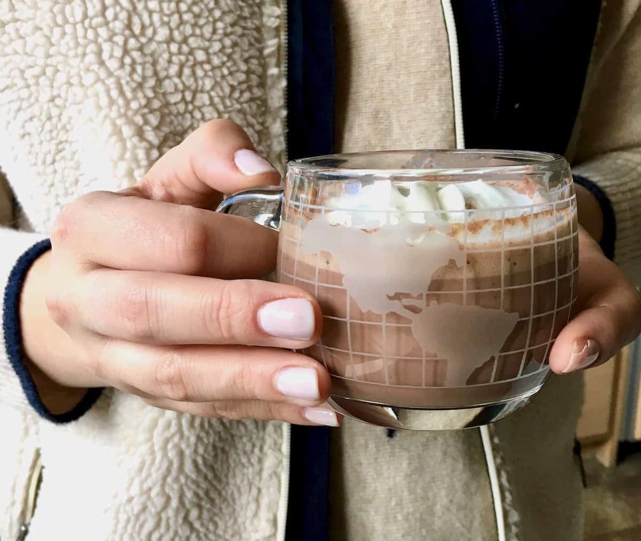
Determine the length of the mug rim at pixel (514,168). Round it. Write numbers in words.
eight centimetres
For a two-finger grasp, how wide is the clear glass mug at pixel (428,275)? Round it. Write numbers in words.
ten centimetres
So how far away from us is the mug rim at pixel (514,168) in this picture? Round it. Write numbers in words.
twenty-four centimetres
